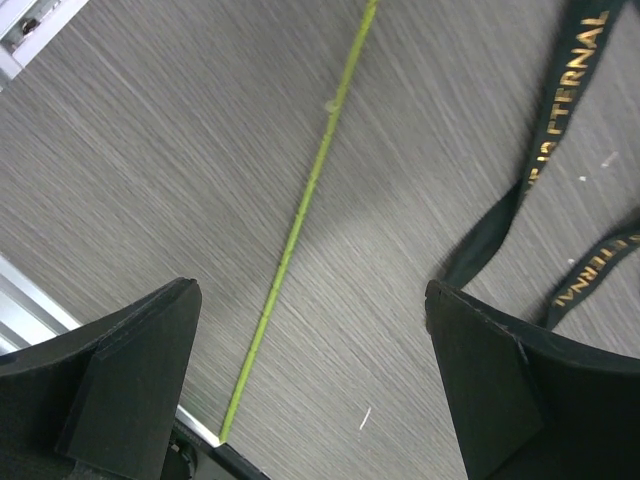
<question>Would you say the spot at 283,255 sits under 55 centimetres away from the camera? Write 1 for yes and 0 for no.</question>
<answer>1</answer>
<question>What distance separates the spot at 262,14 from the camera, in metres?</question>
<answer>0.201 metres from the camera.</answer>
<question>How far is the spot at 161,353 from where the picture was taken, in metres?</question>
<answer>About 0.113 metres from the camera.</answer>
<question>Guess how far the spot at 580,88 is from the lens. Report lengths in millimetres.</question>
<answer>About 210 millimetres.</answer>
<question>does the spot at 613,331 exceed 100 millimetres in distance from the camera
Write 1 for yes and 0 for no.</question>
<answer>1</answer>
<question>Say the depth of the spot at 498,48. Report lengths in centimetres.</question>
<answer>The camera is 21.0 centimetres from the spot at 498,48.</answer>
